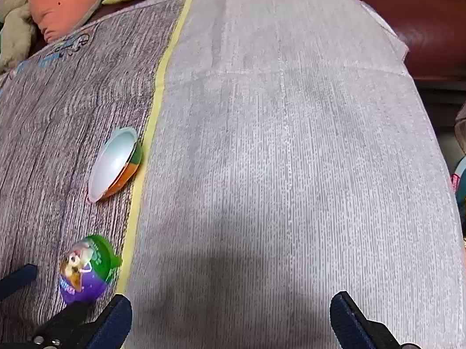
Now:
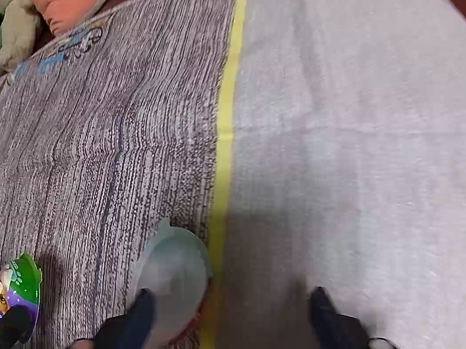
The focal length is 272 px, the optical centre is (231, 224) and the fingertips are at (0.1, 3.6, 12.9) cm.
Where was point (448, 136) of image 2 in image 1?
[306, 69]
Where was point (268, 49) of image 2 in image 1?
[193, 39]
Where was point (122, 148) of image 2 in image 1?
[98, 104]
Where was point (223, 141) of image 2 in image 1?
[158, 91]
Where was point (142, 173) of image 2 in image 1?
[108, 115]
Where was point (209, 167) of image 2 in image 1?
[148, 106]
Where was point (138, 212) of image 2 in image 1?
[104, 135]
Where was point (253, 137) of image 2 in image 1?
[175, 86]
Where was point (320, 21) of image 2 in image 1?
[232, 18]
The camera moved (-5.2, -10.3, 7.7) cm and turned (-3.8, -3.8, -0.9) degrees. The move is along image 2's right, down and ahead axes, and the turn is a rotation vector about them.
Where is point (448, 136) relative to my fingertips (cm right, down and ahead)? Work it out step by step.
Match in image 1: (306, 69)
Lens distortion: too large to triangulate
Depth ≈ 12.7 cm
Right of the camera ≈ 14.1 cm
Down from the camera ≈ -5.7 cm
Offset = (right, down, depth) − fingertips = (14.1, -5.7, 12.7) − (0.1, 3.6, 12.9) = (14.0, -9.3, -0.2) cm
Between the fingers? no
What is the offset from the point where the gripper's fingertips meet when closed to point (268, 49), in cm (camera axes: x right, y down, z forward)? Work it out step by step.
Match in image 1: (193, 39)
Lens distortion: too large to triangulate
Depth ≈ 17.6 cm
Right of the camera ≈ 2.8 cm
Down from the camera ≈ -13.4 cm
Offset = (right, down, depth) − fingertips = (2.8, -13.4, 17.6) − (0.1, 3.6, 12.9) = (2.7, -17.0, 4.7) cm
Between the fingers? no
